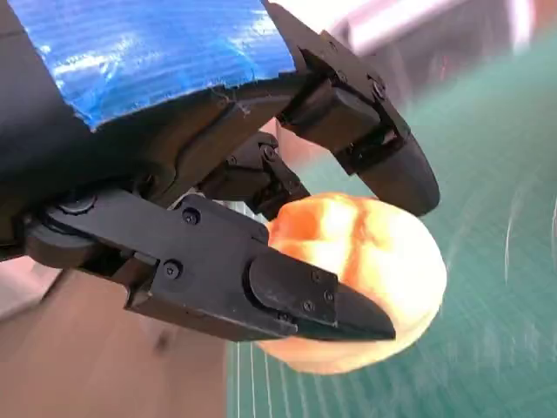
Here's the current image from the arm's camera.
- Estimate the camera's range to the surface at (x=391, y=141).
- That's 12.5 centimeters.
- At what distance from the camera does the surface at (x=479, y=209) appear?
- Estimated at 21.1 centimeters.
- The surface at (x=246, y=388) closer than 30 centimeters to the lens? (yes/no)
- Yes.
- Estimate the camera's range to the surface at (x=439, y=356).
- Estimated at 15.9 centimeters.
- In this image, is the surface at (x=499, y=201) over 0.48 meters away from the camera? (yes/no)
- No.
